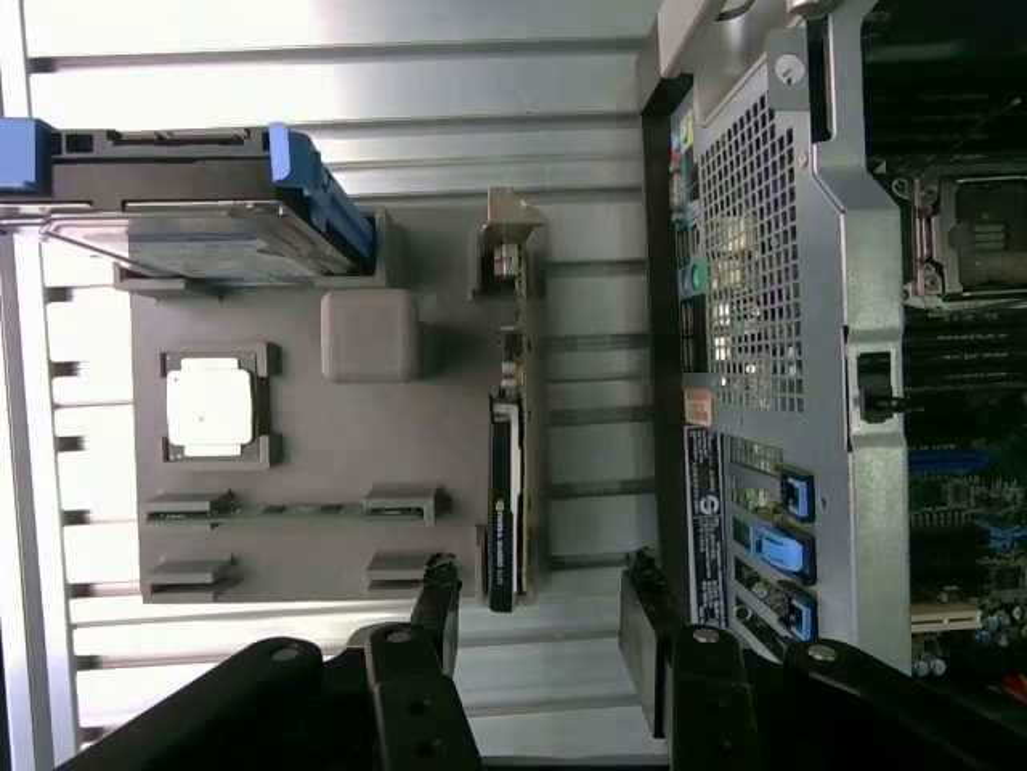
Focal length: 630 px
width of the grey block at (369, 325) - 3.0 centimetres.
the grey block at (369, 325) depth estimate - 19.4 centimetres.
